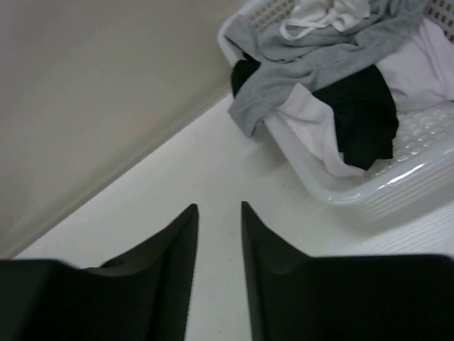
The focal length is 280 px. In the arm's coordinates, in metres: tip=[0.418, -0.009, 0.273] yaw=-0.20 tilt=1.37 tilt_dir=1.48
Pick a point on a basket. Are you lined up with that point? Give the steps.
Basket: pixel (421, 167)
Where the gripper would land if it went straight down: (328, 267)
Gap right in the image ≈ 0.113 m
Gap up in the image ≈ 0.061 m
Image right, in the arm's axes = (cos(yaw), sin(yaw)) = (cos(-0.20), sin(-0.20)) = (0.980, -0.199)
Image up, in the arm's axes = (-sin(yaw), cos(yaw)) = (0.199, 0.980)
Move = gap right × image right + gap up × image up = 0.113 × (0.980, -0.199) + 0.061 × (0.199, 0.980) = (0.123, 0.037) m
Target = tip + move = (0.418, -0.009) + (0.123, 0.037) = (0.541, 0.028) m
Distance to move = √(0.123² + 0.037²) = 0.128 m
Lined up (within 0.02 m)? 0.128 ≥ 0.02, so no
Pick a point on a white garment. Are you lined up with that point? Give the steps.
White garment: pixel (418, 72)
Where the gripper would land if it went straight down: (328, 267)
Gap right in the image ≈ 0.152 m
Gap up in the image ≈ 0.203 m
Image right, in the arm's axes = (cos(yaw), sin(yaw)) = (cos(-0.20), sin(-0.20)) = (0.980, -0.199)
Image up, in the arm's axes = (-sin(yaw), cos(yaw)) = (0.199, 0.980)
Move = gap right × image right + gap up × image up = 0.152 × (0.980, -0.199) + 0.203 × (0.199, 0.980) = (0.189, 0.169) m
Target = tip + move = (0.418, -0.009) + (0.189, 0.169) = (0.607, 0.160) m
Distance to move = √(0.189² + 0.169²) = 0.254 m
Lined up (within 0.02 m)? 0.254 ≥ 0.02, so no
